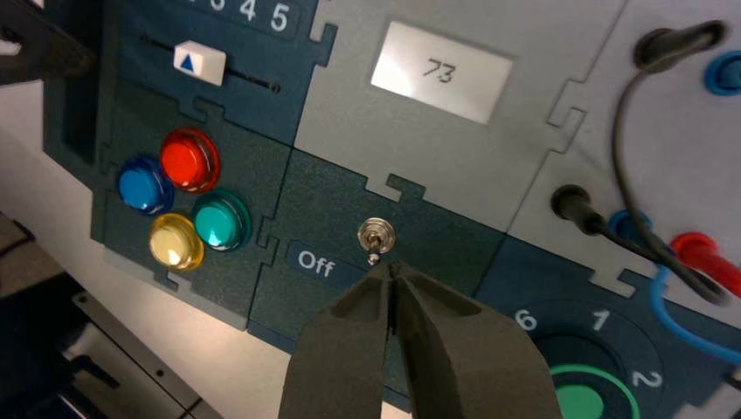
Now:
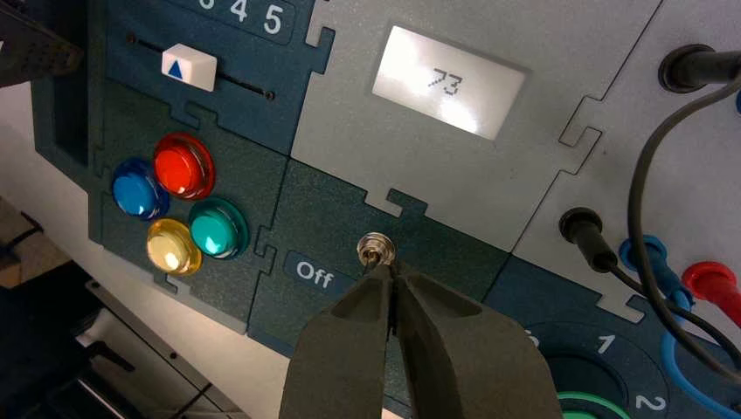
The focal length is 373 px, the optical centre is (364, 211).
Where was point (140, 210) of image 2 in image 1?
[144, 206]
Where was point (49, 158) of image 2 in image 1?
[56, 158]
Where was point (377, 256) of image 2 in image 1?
[379, 240]
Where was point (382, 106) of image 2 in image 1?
[381, 96]
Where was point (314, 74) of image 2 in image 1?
[317, 67]
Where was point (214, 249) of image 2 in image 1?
[217, 241]
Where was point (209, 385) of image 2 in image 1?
[197, 401]
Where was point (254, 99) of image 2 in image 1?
[260, 93]
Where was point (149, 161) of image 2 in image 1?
[156, 156]
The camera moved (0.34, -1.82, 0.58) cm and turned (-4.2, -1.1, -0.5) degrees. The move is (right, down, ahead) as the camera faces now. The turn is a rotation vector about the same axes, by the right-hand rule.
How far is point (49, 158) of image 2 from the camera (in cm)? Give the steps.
In image 1: (56, 158)
Lens distortion: small
Without the rotation = (56, 158) rotated by (4.2, 1.1, 0.5) degrees = (64, 128)
Shift in y = 128 − 158 = -30 px
Pixels from centre = 128 − 211 = -83 px
Depth = (focal length × move down − pixels from centre × move ahead) ÷ shift = (373 × (-1.82) − (-83) × 0.58) ÷ (-30) = (-678.86 − (-48.14)) ÷ (-30) = -630.72 ÷ (-30) = 21.0 cm
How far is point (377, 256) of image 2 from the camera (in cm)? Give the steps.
In image 1: (379, 240)
Lens distortion: small
Without the rotation = (379, 240) rotated by (4.2, 1.1, 0.5) degrees = (386, 213)
Shift in y = 213 − 256 = -43 px
Pixels from centre = 213 − 211 = 2 px
Depth = (focal length × move down − pixels from centre × move ahead) ÷ shift = (373 × (-1.82) − 2 × 0.58) ÷ (-43) = (-678.86 − 1.16) ÷ (-43) = -680.02 ÷ (-43) = 15.8 cm
